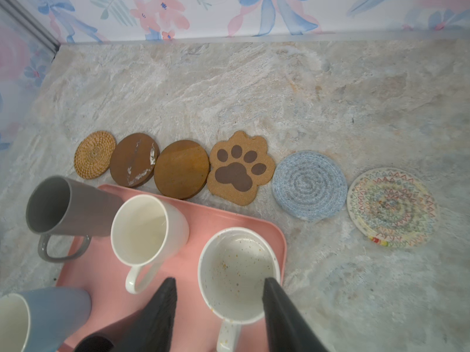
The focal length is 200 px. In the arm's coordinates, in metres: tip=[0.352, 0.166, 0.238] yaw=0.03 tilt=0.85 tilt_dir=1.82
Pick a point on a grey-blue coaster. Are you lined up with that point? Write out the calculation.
Grey-blue coaster: pixel (309, 187)
Going straight down, the gripper lands at: (252, 264)
Offset right in the picture ≈ 0.094 m
Offset up in the picture ≈ 0.103 m
Picture right, in the arm's axes = (cos(yaw), sin(yaw)) = (cos(0.03), sin(0.03)) = (1.000, 0.030)
Picture up, in the arm's axes = (-sin(yaw), cos(yaw)) = (-0.030, 1.000)
Move = offset right * picture right + offset up * picture up = 0.094 * (1.000, 0.030) + 0.103 * (-0.030, 1.000) = (0.091, 0.106) m
Target = tip + move = (0.352, 0.166) + (0.091, 0.106) = (0.443, 0.272) m
Length of the move = sqrt(0.091^2 + 0.106^2) = 0.140 m
Lined up (within 0.02 m)? 0.140 >= 0.02, so no
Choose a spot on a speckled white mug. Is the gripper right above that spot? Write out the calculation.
Speckled white mug: pixel (237, 259)
Going straight down, the gripper lands at: (252, 264)
Offset right in the picture ≈ -0.022 m
Offset up in the picture ≈ 0.007 m
Picture right, in the arm's axes = (cos(yaw), sin(yaw)) = (cos(0.03), sin(0.03)) = (1.000, 0.030)
Picture up, in the arm's axes = (-sin(yaw), cos(yaw)) = (-0.030, 1.000)
Move = offset right * picture right + offset up * picture up = -0.022 * (1.000, 0.030) + 0.007 * (-0.030, 1.000) = (-0.022, 0.006) m
Target = tip + move = (0.352, 0.166) + (-0.022, 0.006) = (0.330, 0.172) m
Length of the move = sqrt((-0.022)^2 + 0.006^2) = 0.023 m
Lined up (within 0.02 m)? 0.023 >= 0.02, so no
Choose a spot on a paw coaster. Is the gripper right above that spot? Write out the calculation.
Paw coaster: pixel (243, 164)
Going straight down, the gripper lands at: (252, 264)
Offset right in the picture ≈ -0.006 m
Offset up in the picture ≈ 0.150 m
Picture right, in the arm's axes = (cos(yaw), sin(yaw)) = (cos(0.03), sin(0.03)) = (1.000, 0.030)
Picture up, in the arm's axes = (-sin(yaw), cos(yaw)) = (-0.030, 1.000)
Move = offset right * picture right + offset up * picture up = -0.006 * (1.000, 0.030) + 0.150 * (-0.030, 1.000) = (-0.010, 0.150) m
Target = tip + move = (0.352, 0.166) + (-0.010, 0.150) = (0.342, 0.316) m
Length of the move = sqrt((-0.010)^2 + 0.150^2) = 0.150 m
Lined up (within 0.02 m)? 0.150 >= 0.02, so no
